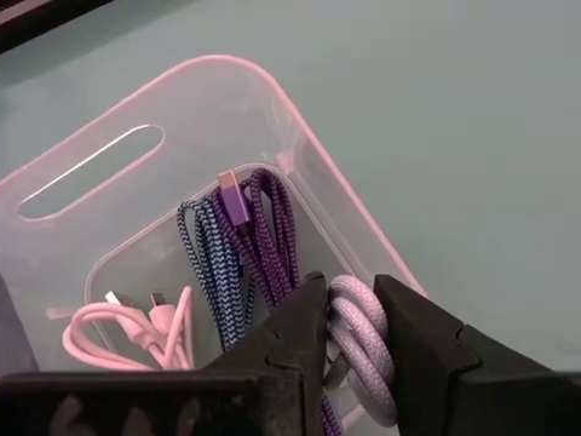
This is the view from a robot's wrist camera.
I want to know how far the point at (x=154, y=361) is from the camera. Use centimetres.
It's about 18.5 centimetres away.
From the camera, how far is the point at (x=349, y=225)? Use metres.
About 0.188 metres from the camera.
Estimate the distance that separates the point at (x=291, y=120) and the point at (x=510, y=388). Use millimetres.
Somewhere around 170 millimetres.
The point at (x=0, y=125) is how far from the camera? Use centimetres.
Roughly 21.0 centimetres.
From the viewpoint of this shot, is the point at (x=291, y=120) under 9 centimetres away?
No.
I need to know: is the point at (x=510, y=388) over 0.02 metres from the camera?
Yes.
